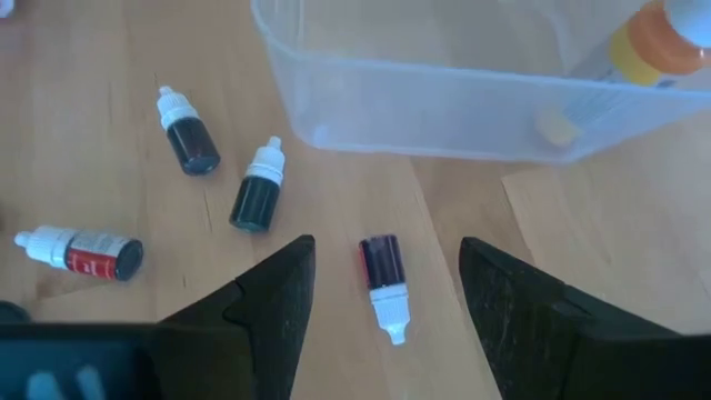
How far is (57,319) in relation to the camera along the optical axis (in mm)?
156

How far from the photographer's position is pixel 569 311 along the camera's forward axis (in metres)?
0.07

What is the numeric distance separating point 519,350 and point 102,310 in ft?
0.56

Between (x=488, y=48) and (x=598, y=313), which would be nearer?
(x=598, y=313)

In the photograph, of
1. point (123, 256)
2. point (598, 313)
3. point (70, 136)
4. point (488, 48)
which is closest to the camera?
point (598, 313)

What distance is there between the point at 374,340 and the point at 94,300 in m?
0.13

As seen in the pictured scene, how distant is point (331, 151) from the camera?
19.8 cm

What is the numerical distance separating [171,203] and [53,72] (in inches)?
3.97

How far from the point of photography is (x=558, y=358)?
0.213 ft

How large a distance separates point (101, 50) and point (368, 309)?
0.20 m

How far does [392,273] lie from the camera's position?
168 millimetres

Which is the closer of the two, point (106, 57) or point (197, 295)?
point (197, 295)

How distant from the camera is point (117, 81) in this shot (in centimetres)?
19.5

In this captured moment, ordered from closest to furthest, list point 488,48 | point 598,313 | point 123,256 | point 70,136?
point 598,313, point 123,256, point 70,136, point 488,48

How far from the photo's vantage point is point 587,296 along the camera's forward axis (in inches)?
2.80

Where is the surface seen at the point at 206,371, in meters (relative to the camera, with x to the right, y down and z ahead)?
(-0.018, 0.020, 0.042)

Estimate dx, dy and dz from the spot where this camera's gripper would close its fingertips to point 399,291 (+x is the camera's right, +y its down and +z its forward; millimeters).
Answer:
(10, 23, 56)

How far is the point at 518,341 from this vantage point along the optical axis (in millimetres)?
77

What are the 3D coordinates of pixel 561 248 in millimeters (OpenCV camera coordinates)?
(113, 26, 197)

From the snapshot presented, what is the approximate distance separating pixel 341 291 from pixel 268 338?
0.368 ft

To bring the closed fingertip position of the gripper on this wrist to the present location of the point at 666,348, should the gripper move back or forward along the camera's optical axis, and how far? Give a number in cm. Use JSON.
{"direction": "back", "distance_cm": 6.4}

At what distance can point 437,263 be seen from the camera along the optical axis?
185 millimetres

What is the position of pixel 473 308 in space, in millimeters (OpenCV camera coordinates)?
(32, 29, 97)

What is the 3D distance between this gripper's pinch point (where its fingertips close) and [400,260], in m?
0.07

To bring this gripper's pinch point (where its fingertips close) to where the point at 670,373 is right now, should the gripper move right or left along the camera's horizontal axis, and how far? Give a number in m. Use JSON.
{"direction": "right", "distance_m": 0.029}

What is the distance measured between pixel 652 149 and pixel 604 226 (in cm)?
6.8

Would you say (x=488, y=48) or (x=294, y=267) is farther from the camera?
(x=488, y=48)
